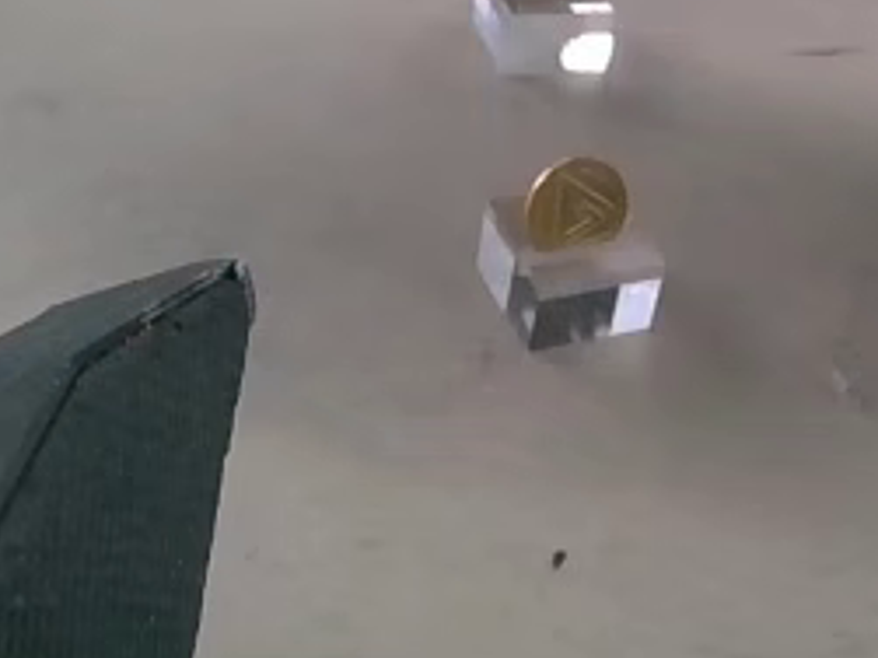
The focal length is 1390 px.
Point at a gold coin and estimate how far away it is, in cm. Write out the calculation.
Location: (582, 204)
Edges: (526, 204), (627, 204)
Size in pixels = 627 - 526 = 101 px
True size ≈ 2.1 cm
Distance from the camera = focal length * true size / size in pixels = 1390 * 2.1 / 101 = 28.9 cm
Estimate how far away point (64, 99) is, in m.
0.312
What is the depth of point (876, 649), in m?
0.223
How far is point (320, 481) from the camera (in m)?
0.232
